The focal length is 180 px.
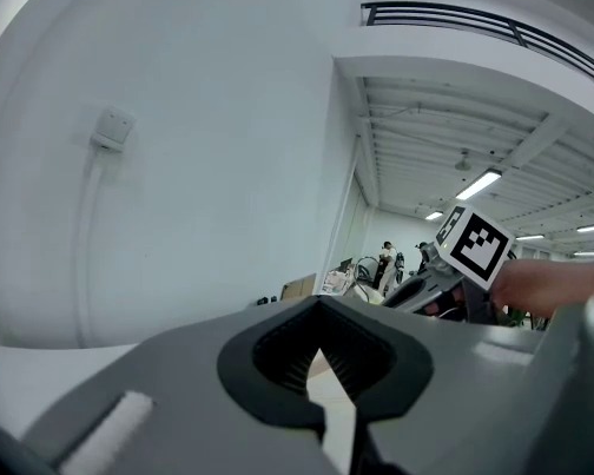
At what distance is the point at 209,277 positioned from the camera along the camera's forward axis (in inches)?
26.89

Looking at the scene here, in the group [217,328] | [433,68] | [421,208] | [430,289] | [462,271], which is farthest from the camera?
[421,208]

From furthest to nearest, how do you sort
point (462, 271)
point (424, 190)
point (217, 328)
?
point (424, 190)
point (462, 271)
point (217, 328)

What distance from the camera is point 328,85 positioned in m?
0.971

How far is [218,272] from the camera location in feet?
2.364

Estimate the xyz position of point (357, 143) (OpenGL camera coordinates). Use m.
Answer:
(0.737, 1.165, -1.918)

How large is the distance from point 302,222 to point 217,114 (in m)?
0.874

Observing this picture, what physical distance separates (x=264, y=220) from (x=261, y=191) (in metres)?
0.154

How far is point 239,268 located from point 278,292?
48.2 cm

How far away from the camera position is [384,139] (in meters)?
2.064

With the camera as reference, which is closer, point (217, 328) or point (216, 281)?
point (217, 328)

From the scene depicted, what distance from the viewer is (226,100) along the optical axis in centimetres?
48.8

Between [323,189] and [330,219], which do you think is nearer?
[323,189]

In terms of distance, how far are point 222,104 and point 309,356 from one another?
688 mm

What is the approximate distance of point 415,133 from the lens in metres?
1.671

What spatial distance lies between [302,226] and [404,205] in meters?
4.583

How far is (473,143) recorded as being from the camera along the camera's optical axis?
1306 mm

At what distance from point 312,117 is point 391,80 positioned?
3.306 ft

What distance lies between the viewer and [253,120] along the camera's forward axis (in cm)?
61.9

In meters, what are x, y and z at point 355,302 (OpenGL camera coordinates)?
(0.034, -0.039, -0.101)

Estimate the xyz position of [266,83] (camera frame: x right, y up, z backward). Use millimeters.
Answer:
(-147, 634, -581)

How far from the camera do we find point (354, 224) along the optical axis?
3.915 meters
